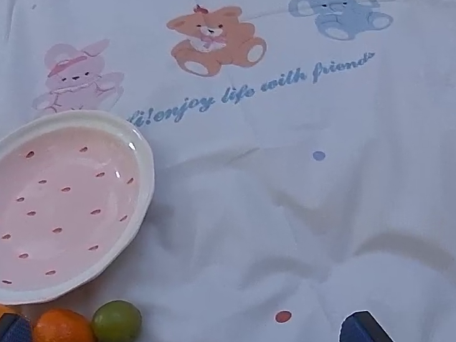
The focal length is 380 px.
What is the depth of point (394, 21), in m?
0.37
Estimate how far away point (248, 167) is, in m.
0.30
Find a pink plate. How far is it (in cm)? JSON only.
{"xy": [50, 205], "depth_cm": 32.9}
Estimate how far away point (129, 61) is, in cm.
41.5
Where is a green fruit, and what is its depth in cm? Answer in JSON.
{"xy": [116, 323], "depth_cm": 23.5}
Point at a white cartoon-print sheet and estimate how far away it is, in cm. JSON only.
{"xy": [375, 118], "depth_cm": 29.8}
